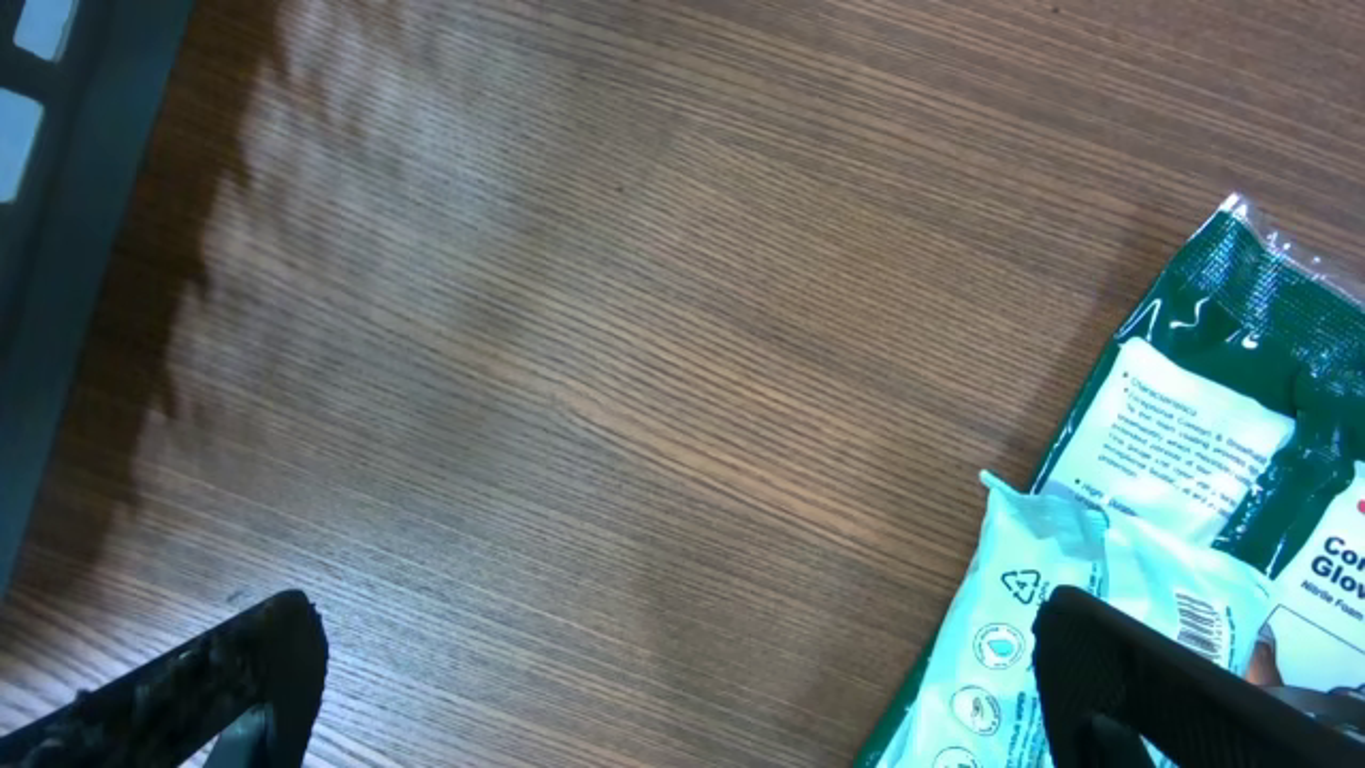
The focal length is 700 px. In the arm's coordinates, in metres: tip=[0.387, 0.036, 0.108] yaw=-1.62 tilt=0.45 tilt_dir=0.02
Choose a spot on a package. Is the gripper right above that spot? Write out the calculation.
Package: at (1058, 542)
Where the gripper would land: (695, 493)
Offset right in the image ≈ 0.096 m
Offset up in the image ≈ -0.007 m
Image right, in the arm's axes = (cos(yaw), sin(yaw)) = (cos(-1.62), sin(-1.62)) = (-0.049, -0.999)
Image up, in the arm's axes = (-sin(yaw), cos(yaw)) = (0.999, -0.049)
Move = offset right × image right + offset up × image up = 0.096 × (-0.049, -0.999) + (-0.007) × (0.999, -0.049) = (-0.012, -0.096) m
Target = tip + move = (0.387, 0.036) + (-0.012, -0.096) = (0.375, -0.060) m
Length of the move = √((-0.012)² + (-0.096)²) = 0.097 m
Lined up (within 0.02 m)? 0.097 ≥ 0.02, so no
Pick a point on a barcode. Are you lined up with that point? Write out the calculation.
Barcode: at (1201, 632)
Where the gripper would land: (695, 493)
Offset right in the image ≈ 0.135 m
Offset up in the image ≈ -0.030 m
Image right, in the arm's axes = (cos(yaw), sin(yaw)) = (cos(-1.62), sin(-1.62)) = (-0.049, -0.999)
Image up, in the arm's axes = (-sin(yaw), cos(yaw)) = (0.999, -0.049)
Move = offset right × image right + offset up × image up = 0.135 × (-0.049, -0.999) + (-0.030) × (0.999, -0.049) = (-0.037, -0.133) m
Target = tip + move = (0.387, 0.036) + (-0.037, -0.133) = (0.350, -0.097) m
Length of the move = √((-0.037)² + (-0.133)²) = 0.138 m
Lined up (within 0.02 m)? 0.138 ≥ 0.02, so no
